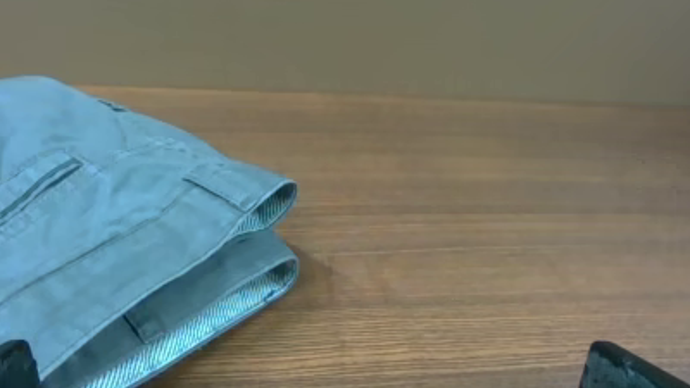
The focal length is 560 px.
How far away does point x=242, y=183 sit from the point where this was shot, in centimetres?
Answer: 32.7
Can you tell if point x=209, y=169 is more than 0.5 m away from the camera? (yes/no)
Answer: no
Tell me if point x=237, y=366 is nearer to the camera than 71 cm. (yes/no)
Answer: yes
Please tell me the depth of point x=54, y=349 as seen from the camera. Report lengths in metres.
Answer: 0.225
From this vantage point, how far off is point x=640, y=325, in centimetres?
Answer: 38.1
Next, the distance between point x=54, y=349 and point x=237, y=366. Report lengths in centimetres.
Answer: 10.9
